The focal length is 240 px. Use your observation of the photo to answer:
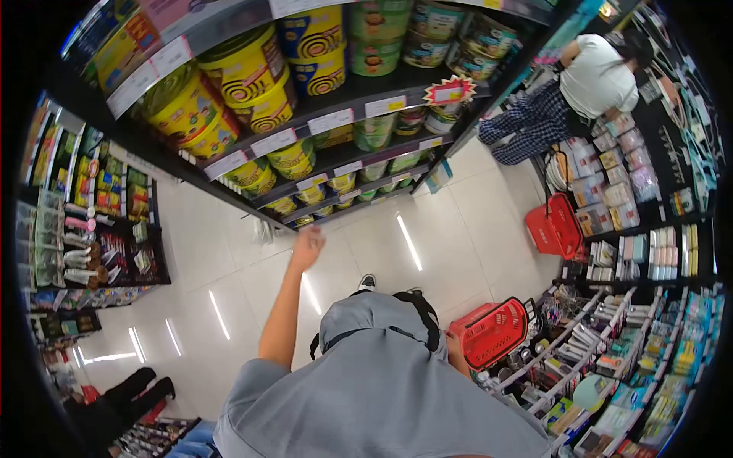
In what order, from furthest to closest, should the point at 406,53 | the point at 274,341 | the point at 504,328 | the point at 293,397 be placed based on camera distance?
the point at 504,328, the point at 406,53, the point at 274,341, the point at 293,397

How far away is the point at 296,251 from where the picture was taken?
1.706 feet

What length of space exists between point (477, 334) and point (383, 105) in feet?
5.178

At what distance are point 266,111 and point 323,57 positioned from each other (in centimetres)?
14.6

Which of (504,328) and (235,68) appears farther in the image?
(504,328)

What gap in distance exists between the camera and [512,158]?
1448 millimetres

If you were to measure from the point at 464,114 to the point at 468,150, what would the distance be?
97.6 cm

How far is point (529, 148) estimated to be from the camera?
1227 millimetres

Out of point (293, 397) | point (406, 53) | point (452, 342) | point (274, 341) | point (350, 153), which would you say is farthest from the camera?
point (350, 153)

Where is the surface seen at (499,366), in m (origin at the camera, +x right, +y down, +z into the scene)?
(0.866, 0.950, 1.259)

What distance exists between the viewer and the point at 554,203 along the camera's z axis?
144.4 cm

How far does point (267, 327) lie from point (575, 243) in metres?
1.805

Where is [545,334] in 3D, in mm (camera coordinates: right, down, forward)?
(1225, 752, 1225)

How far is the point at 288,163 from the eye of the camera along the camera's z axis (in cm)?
58.0

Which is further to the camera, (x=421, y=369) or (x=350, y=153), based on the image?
(x=350, y=153)

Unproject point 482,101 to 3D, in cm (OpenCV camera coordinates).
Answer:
(32.3, -38.5, 57.3)

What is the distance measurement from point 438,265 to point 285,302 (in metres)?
1.471

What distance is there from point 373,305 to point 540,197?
1.747m

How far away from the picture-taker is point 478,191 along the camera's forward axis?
4.948 ft

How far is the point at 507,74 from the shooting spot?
0.447 m

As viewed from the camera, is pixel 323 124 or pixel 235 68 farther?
pixel 323 124

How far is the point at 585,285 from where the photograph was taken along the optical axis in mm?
1173

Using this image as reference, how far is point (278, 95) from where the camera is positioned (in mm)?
341
